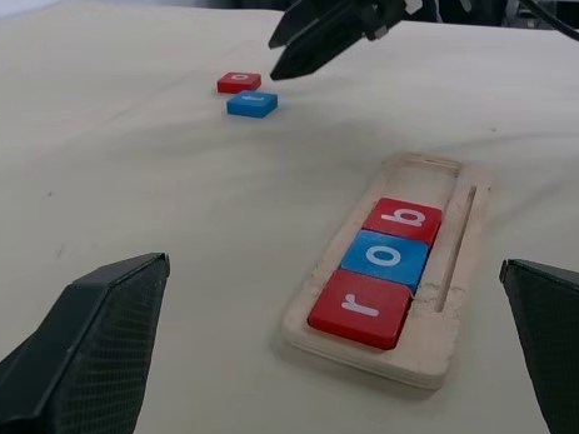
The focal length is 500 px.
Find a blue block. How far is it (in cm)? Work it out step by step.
Pixel: (378, 255)
Endpoints: (352, 245), (422, 268)
Size in the image = sqrt((422 - 352)^2 + (268 - 245)^2) = 74 px
Real size ≈ 3.1 cm
Distance from the camera = focal length * real size / size in the image = 500 * 3.1 / 74 = 20.9 cm
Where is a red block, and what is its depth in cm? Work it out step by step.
Pixel: (358, 308)
Endpoints: (320, 295), (403, 320)
Size in the image = sqrt((403 - 320)^2 + (320 - 295)^2) = 87 px
Real size ≈ 3.1 cm
Distance from the camera = focal length * real size / size in the image = 500 * 3.1 / 87 = 17.8 cm
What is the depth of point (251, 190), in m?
0.276
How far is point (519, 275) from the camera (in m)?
0.097
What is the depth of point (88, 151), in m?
0.322
